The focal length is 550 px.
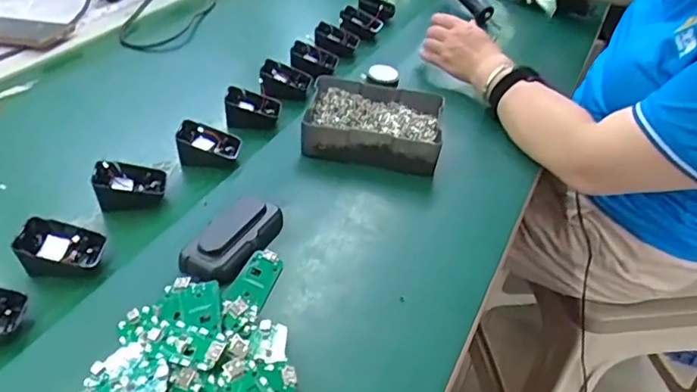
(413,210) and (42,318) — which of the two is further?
(413,210)

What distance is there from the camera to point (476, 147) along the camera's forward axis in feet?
2.15

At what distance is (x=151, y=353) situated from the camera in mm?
410

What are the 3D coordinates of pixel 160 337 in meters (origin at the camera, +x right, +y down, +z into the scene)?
(-0.143, 0.108, 0.418)

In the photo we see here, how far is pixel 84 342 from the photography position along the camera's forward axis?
435 millimetres

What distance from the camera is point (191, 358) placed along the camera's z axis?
1.314 ft

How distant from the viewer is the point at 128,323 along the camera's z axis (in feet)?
1.44

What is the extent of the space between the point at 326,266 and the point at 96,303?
0.20m

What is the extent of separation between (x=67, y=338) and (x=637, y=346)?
785mm

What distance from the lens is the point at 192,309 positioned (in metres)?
0.43

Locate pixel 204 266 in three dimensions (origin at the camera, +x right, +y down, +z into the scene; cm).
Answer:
(-12.6, 6.2, 47.9)

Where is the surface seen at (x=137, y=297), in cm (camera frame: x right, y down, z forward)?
(-17.8, 8.5, 46.4)

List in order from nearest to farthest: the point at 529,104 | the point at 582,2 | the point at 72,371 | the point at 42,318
the point at 72,371 < the point at 42,318 < the point at 529,104 < the point at 582,2

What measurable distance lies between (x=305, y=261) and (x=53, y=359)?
0.713 feet

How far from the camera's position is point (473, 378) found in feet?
3.79

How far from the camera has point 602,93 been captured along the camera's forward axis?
0.73 metres

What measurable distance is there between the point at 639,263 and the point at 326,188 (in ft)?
1.48

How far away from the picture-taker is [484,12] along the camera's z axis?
99.6 cm

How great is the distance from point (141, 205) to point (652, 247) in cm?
64.7

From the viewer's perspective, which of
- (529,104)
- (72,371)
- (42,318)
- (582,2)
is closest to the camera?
(72,371)

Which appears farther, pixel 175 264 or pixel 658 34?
pixel 658 34

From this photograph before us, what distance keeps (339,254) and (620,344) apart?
1.785 feet
